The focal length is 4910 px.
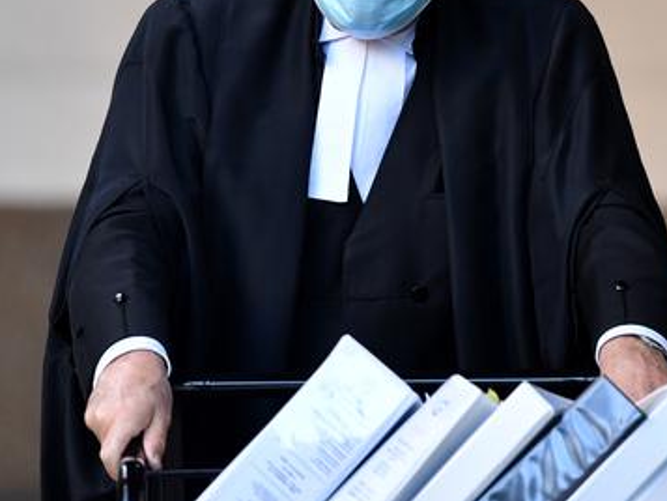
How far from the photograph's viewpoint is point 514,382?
6387mm

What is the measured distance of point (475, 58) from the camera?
722cm

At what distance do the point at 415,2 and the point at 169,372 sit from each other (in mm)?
776

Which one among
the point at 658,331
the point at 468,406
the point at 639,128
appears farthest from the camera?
the point at 639,128

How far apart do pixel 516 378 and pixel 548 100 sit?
0.70 metres

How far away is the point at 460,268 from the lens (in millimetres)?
6999

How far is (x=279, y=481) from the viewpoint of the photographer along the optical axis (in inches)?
215

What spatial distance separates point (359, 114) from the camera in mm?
7203

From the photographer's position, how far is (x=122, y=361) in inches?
249

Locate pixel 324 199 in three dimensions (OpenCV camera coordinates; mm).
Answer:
(-14, -75, 7172)

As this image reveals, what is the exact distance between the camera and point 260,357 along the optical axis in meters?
7.08

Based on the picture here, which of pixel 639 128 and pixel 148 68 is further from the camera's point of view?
pixel 639 128

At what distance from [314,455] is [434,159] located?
1.75 metres

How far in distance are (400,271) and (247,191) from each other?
26cm

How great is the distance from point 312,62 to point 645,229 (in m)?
0.65

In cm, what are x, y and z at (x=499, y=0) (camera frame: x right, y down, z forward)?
(25, -37, 737)

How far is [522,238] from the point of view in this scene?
7.07 meters

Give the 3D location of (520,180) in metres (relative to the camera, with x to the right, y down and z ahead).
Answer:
(0.27, -0.10, 7.09)

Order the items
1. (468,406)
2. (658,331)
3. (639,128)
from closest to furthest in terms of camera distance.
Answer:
(468,406)
(658,331)
(639,128)

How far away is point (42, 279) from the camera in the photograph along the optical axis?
18.0m

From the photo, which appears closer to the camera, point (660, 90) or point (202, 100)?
point (202, 100)

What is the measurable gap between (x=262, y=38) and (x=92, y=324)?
0.79 m
